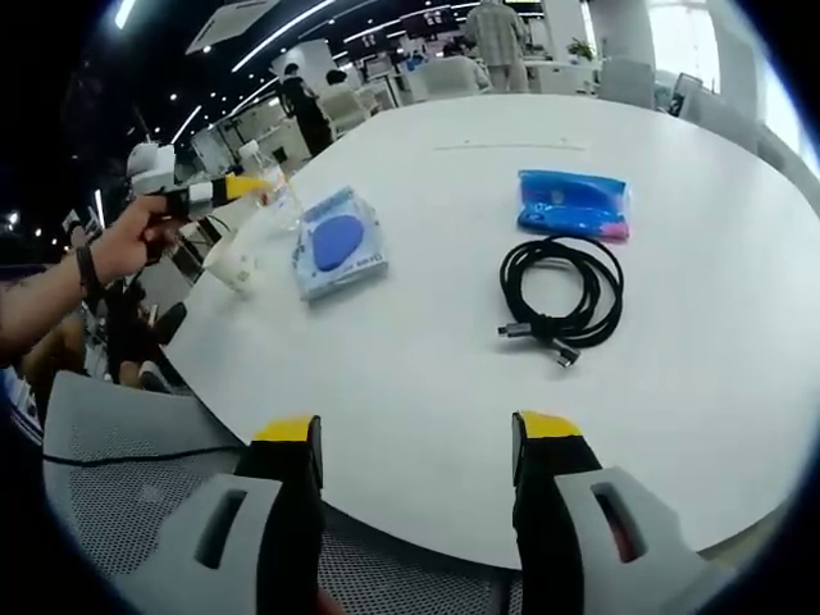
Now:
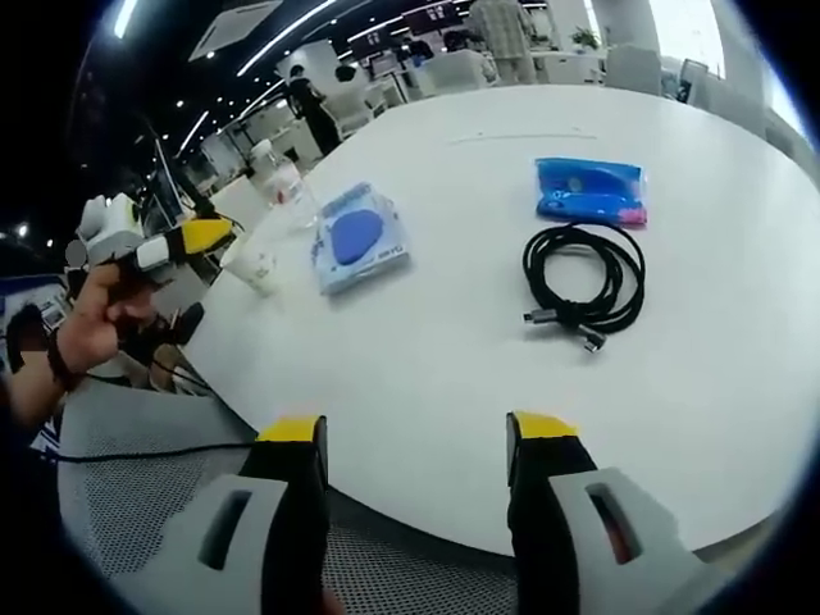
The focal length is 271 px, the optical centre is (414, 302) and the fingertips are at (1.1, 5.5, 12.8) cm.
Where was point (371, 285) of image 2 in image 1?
[350, 292]
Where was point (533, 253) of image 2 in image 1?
[511, 265]
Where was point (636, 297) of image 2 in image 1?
[613, 312]
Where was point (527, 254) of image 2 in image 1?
[504, 267]
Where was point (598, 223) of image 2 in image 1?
[579, 237]
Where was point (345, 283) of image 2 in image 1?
[324, 290]
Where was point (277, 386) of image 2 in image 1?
[257, 391]
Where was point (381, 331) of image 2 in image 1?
[358, 339]
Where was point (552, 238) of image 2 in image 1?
[531, 252]
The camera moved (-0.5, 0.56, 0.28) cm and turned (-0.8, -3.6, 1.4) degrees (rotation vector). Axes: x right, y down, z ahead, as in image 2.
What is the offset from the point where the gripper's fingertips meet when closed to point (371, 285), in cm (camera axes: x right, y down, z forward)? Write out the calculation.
Match in image 1: (350, 292)
Lens distortion: small
With the camera's turn undone = (350, 292) rotated by (0.8, 3.6, -1.4) degrees = (367, 290)
Shift in y = 290 - 285 = 5 px, too small to triangulate
Estimated depth: about 28.5 cm
Right of the camera = (x - centre x) * depth / focal length = (371 - 414) * 28.5 / 271 = -4.5 cm
Down from the camera = (y - centre y) * depth / focal length = (285 - 302) * 28.5 / 271 = -1.8 cm
Offset = (right, down, depth) - fingertips = (-4.5, -1.8, 28.5) - (1.1, 5.5, 12.8) = (-5.6, -7.3, 15.7) cm
Between the fingers? no
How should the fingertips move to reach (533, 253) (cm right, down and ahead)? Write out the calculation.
Match in image 1: (511, 265)
Lens distortion: small
With the camera's turn undone = (511, 265) rotated by (0.8, 3.6, -1.4) degrees = (530, 258)
Shift in y = 258 - 253 = 5 px, too small to triangulate
Estimated depth: about 21.5 cm
Right of the camera: about 10.2 cm
Down from the camera: about -4.3 cm
Offset = (right, down, depth) - fingertips = (10.2, -4.3, 21.5) - (1.1, 5.5, 12.8) = (9.1, -9.8, 8.7) cm
Between the fingers? no
